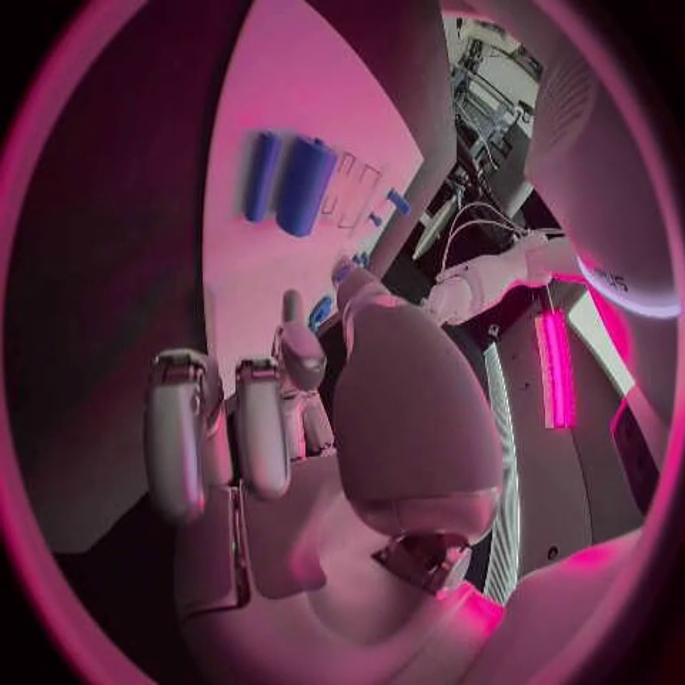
Query: Which one is more in the foreground, the surface at (247, 180) or the surface at (267, 298)?
Result: surface at (247, 180)
Query: Which one is closer up, the surface at (203, 226) or the surface at (257, 306)?
Result: surface at (203, 226)
Query: Which would the camera see as farther away: the surface at (246, 193) or the surface at (273, 231)?
Result: surface at (273, 231)
Query: Estimate the real-world distance between the surface at (273, 231) and the surface at (246, 193). Measure in cm.
Result: 4.8
